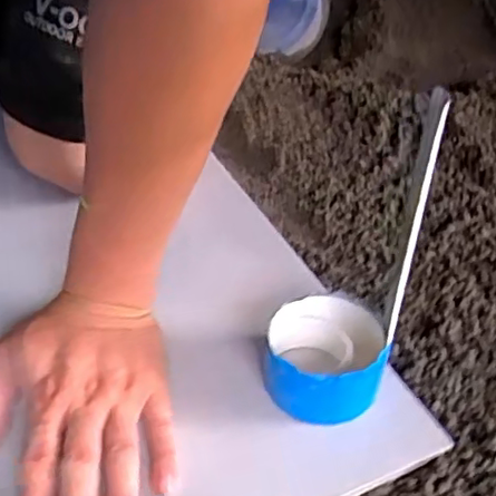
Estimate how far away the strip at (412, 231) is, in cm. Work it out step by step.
Endpoints: (443, 88), (384, 332)
Physical size: about 13.3 cm
Apparent size = sqrt((443 - 384)^2 + (332 - 88)^2) = 251 px
Focal length: about 700 px
Distance from the camera = focal length * physical size / apparent size = 700 * 13.3 / 251 = 37.1 cm
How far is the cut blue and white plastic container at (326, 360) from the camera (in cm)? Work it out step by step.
Endpoints: (326, 295), (326, 425)
Physical size: about 8.2 cm
Apparent size = 425 - 295 = 130 px
Distance from the camera = focal length * physical size / apparent size = 700 * 8.2 / 130 = 44.2 cm
